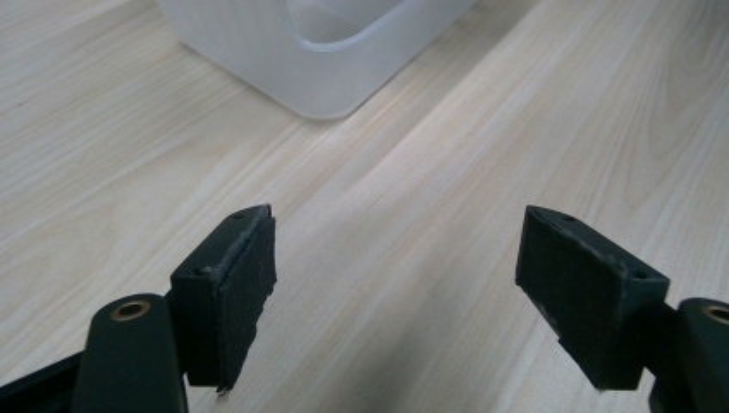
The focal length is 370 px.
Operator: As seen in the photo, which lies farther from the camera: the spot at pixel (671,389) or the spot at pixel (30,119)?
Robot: the spot at pixel (30,119)
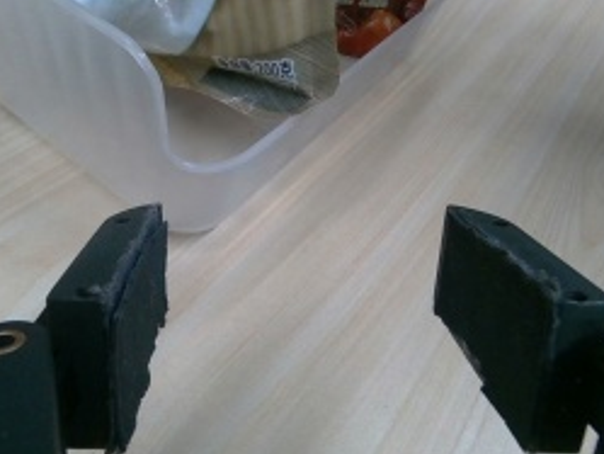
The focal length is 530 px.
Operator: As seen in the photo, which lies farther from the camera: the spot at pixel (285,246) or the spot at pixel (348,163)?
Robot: the spot at pixel (348,163)
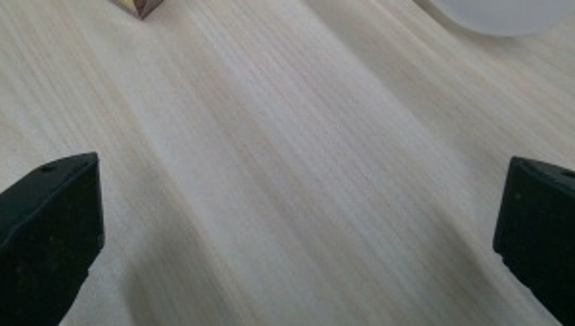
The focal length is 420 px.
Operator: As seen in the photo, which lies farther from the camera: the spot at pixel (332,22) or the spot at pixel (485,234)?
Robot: the spot at pixel (332,22)
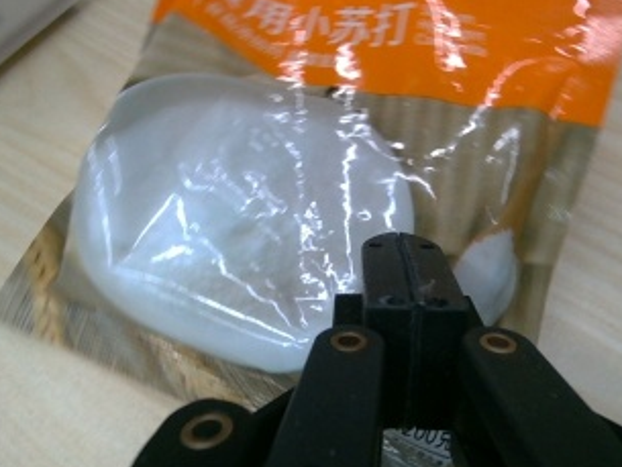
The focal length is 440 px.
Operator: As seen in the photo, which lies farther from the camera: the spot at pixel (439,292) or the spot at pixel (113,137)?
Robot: the spot at pixel (113,137)
